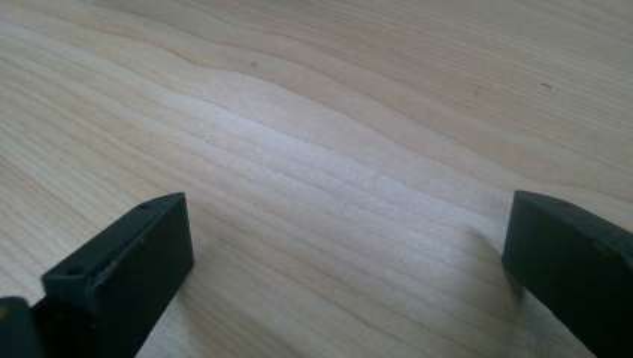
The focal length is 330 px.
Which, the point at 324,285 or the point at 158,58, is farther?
the point at 158,58

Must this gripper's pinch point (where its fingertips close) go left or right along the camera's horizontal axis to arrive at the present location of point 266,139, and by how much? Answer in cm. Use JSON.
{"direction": "left", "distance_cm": 3.2}

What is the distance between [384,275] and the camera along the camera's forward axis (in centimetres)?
12.6

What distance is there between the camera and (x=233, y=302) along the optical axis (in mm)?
122

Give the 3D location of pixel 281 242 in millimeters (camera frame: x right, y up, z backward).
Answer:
(-14, -26, -132)

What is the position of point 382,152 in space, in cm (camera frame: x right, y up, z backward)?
(3.1, 1.2, -15.2)

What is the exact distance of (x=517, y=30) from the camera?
19.2 centimetres

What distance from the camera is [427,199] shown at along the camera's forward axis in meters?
0.141

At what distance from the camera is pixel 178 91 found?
16.7cm

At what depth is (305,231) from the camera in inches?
5.27

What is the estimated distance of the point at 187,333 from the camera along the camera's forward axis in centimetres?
10.1

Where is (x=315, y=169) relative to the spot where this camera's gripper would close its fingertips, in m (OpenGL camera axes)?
(-0.009, 0.011, -0.036)

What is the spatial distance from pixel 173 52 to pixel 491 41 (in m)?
0.182

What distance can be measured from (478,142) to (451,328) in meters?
0.086

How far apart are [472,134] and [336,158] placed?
6.7 centimetres

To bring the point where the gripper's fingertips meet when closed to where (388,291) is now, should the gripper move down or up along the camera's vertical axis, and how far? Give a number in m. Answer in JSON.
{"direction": "down", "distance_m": 0.036}

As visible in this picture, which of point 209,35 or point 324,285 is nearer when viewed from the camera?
point 324,285

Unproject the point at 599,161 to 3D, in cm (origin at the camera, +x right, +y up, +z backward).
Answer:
(13.1, 0.8, -14.9)

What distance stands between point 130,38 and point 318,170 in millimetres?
138

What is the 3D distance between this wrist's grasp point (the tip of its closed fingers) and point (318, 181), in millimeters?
34

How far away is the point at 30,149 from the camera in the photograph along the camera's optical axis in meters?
0.153

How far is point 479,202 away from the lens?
14.0 centimetres

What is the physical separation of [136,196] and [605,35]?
0.267m

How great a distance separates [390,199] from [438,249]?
28 mm
